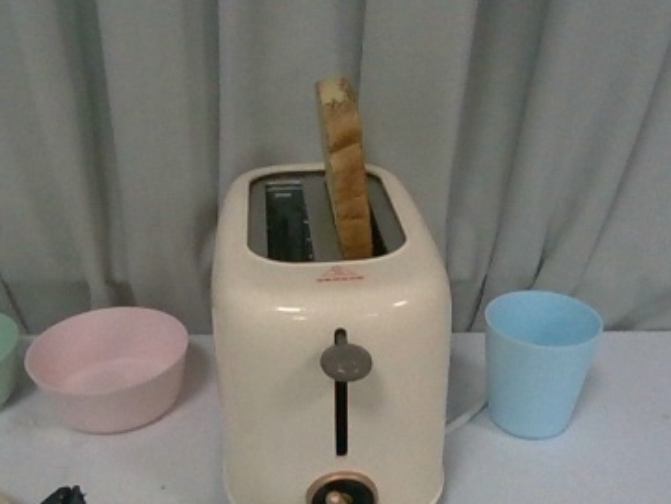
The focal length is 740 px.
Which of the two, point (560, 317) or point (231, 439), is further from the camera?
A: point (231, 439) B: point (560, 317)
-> B
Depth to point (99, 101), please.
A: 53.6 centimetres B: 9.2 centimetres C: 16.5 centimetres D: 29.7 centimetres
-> A
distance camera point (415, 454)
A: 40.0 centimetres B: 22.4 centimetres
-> A
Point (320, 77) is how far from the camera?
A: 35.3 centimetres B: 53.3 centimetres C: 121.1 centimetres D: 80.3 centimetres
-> B
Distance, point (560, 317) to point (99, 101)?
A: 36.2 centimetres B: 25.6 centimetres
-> A
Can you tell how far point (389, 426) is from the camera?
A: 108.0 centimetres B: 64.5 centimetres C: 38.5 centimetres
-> C
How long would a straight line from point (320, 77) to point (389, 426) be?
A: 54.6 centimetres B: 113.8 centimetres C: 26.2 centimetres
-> C
